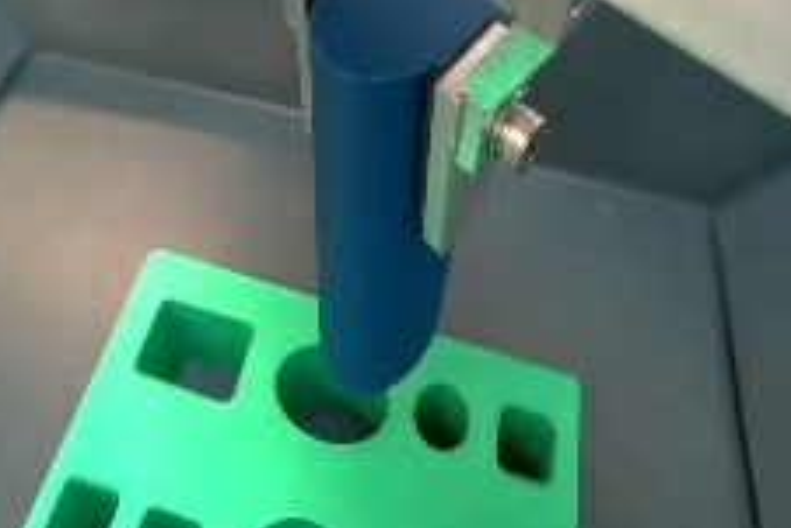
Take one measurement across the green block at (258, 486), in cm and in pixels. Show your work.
Real span: about 23.4 cm
Endpoints: (47, 486), (575, 486)
Span in the image = 575 - 47 = 528 px
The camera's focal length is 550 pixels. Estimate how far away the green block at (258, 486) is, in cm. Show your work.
Distance = focal length * real span / span in the image = 550 * 23.4 / 528 = 24.4 cm
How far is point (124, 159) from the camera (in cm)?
39.4
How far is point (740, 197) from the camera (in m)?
0.364
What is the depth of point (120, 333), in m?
0.273
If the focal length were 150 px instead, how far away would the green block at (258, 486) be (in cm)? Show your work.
Distance = focal length * real span / span in the image = 150 * 23.4 / 528 = 6.6 cm
